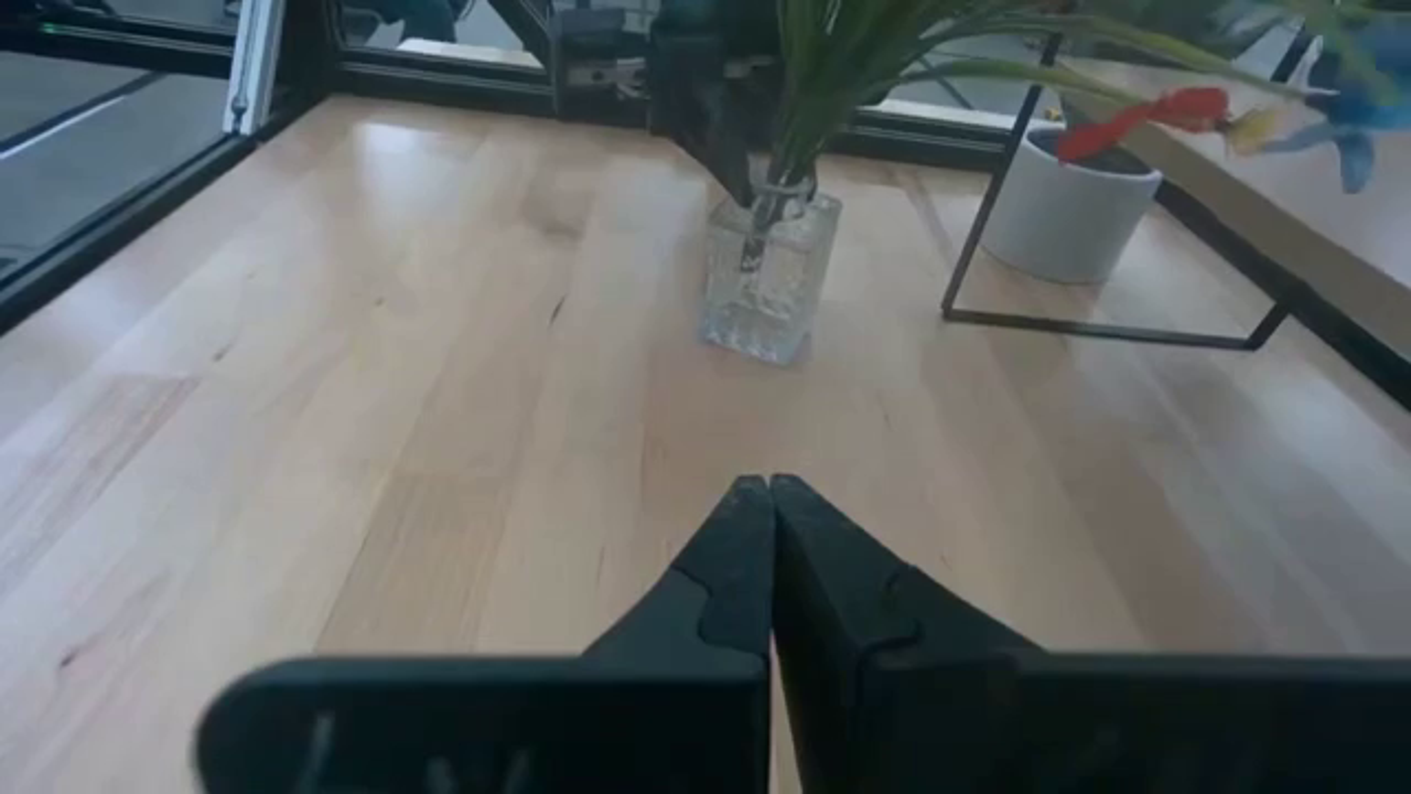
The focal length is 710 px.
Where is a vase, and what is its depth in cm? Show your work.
Position in the image: (766, 256)
Opposite edges: (741, 351), (782, 188)
Span in the image = √((782 − 741)² + (351 − 188)²) = 168 px
Physical span ≈ 8.2 cm
Distance from the camera = focal length × physical span / span in the image = 710 × 8.2 / 168 = 34.7 cm
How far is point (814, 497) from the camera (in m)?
0.10
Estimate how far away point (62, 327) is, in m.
0.31
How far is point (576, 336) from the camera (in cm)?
35.3
